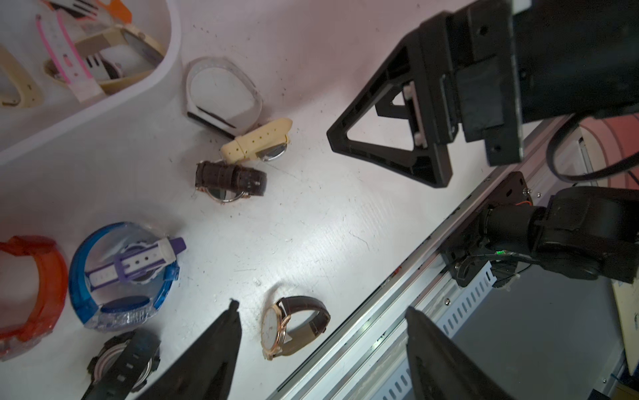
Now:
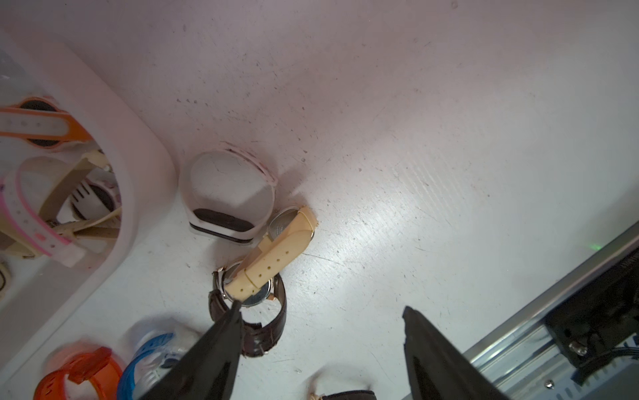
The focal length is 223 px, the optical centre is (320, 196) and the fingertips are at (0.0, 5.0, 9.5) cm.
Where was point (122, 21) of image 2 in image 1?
out of view
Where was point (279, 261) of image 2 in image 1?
[269, 135]
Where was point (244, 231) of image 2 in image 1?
[235, 128]
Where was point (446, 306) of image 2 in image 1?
[377, 229]
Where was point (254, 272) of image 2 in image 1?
[248, 138]
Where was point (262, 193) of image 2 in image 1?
[249, 111]
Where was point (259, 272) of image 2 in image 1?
[252, 138]
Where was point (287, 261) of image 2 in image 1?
[273, 138]
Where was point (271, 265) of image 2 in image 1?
[262, 136]
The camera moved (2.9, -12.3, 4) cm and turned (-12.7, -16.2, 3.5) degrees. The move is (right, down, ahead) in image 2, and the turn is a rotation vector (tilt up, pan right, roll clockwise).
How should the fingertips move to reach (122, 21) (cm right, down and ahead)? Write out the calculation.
In image 1: out of view, so can't triangulate
Estimated depth ≈ 14.0 cm
Right of the camera ≈ -12.5 cm
Down from the camera ≈ -10.3 cm
From the fingertips = (right, down, depth) - fingertips = (-12.5, -10.3, 14.0) - (0.0, 5.0, 9.5) = (-12.5, -15.3, 4.5) cm
Would closing now pinch that exact spot? no
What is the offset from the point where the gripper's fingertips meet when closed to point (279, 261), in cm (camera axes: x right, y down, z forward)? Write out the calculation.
In image 1: (269, 135)
Lens distortion: small
Corrected for the turn = (269, 135) rotated by (12.7, 16.2, -3.5) degrees = (326, 81)
Parallax in y = 81 - 261 = -180 px
Pixels from centre = 81 - 196 = -115 px
Depth = (focal length * move down - pixels from centre * move ahead) / parallax = (223 * (-12.3) - (-115) * 4) / (-180) = (-2742.9 - (-460)) / (-180) = -2282.9 / (-180) = 12.7 cm
Right of the camera ≈ -2.3 cm
Down from the camera ≈ 3.4 cm
From the fingertips = (right, down, depth) - fingertips = (-2.3, 3.4, 12.7) - (0.0, 5.0, 9.5) = (-2.3, -1.6, 3.2) cm
Would closing now pinch that exact spot? no
